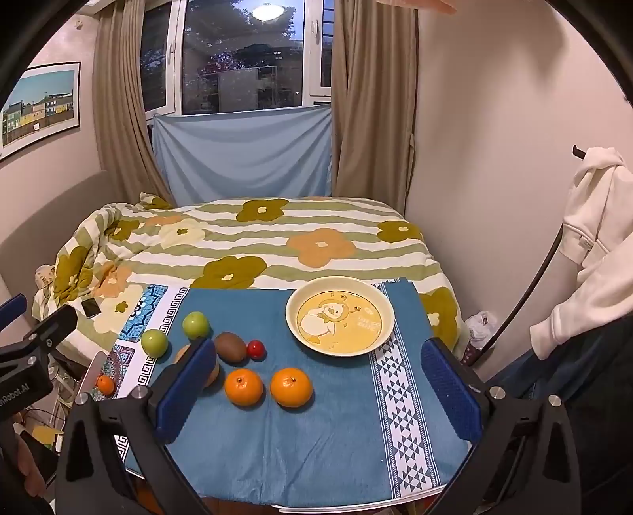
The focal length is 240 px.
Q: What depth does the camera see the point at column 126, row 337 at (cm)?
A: Roughly 38.2cm.
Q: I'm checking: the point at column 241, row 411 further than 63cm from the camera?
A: No.
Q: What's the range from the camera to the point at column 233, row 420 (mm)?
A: Roughly 293mm.
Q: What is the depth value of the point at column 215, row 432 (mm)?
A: Roughly 272mm.
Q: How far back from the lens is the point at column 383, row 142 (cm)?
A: Roughly 137.7cm.
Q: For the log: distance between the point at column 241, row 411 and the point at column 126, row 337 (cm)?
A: Roughly 31.0cm.
